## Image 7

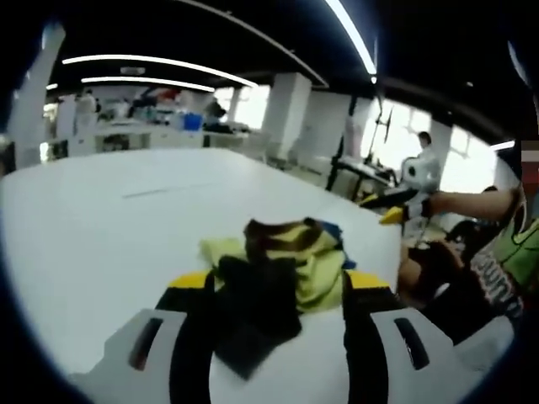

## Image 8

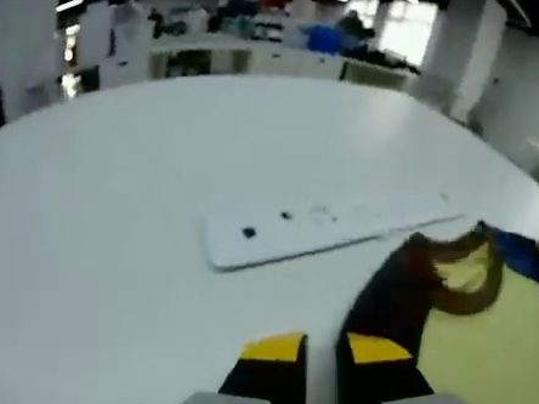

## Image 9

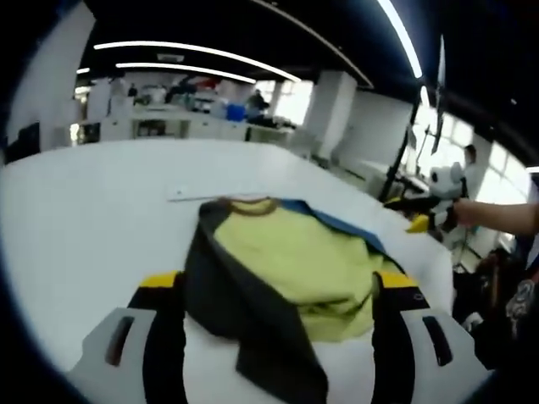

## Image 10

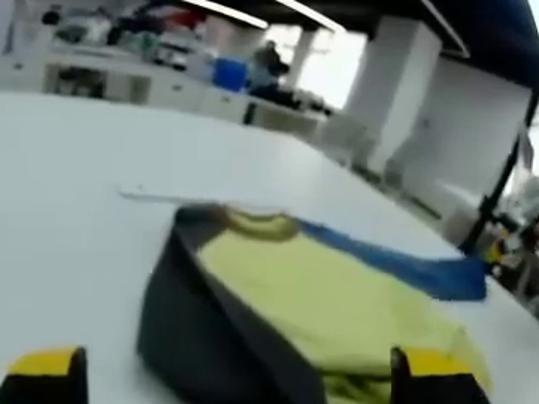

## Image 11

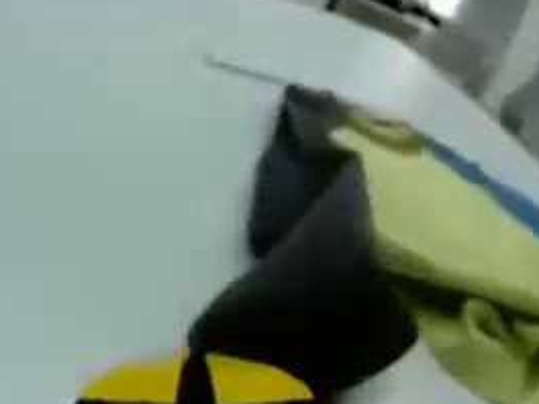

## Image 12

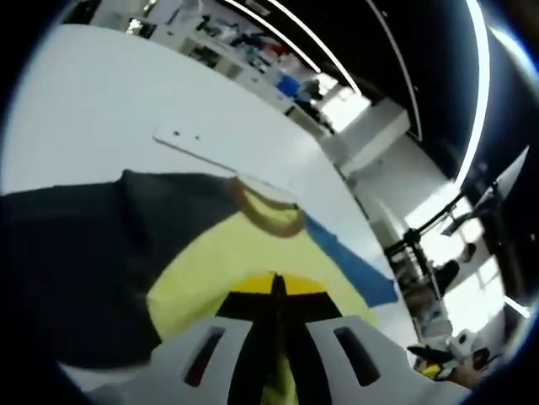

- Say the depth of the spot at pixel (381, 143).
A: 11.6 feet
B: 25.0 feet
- A
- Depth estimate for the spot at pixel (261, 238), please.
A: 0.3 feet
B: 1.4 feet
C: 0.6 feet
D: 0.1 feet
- C
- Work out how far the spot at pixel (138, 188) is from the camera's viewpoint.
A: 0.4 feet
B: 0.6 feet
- A
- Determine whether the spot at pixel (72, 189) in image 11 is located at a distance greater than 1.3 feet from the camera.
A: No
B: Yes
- A
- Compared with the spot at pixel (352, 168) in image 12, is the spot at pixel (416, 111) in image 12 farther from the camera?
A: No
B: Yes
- A
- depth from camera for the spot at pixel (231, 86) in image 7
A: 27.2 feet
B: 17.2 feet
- B
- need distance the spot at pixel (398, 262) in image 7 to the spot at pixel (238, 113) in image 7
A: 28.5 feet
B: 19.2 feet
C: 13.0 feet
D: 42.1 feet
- B
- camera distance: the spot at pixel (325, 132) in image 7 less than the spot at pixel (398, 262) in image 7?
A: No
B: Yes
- A
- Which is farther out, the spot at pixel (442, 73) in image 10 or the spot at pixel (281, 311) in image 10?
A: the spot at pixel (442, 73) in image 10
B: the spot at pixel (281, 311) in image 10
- A
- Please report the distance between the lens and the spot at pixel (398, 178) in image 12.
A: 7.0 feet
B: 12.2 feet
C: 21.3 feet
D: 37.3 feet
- B
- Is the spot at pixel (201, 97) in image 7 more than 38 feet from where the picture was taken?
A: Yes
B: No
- B
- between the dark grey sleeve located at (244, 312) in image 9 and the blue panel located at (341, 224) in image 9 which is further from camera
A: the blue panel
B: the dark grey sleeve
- A
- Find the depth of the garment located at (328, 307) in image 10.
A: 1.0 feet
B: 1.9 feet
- A
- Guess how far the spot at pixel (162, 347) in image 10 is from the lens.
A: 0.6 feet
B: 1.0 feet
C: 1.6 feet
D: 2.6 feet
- A
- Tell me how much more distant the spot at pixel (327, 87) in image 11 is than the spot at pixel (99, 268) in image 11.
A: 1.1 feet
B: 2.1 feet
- A
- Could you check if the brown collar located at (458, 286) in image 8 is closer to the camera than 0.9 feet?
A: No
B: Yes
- B
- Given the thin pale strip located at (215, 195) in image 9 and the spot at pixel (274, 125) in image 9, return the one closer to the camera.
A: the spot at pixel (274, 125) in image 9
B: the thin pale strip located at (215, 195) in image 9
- B
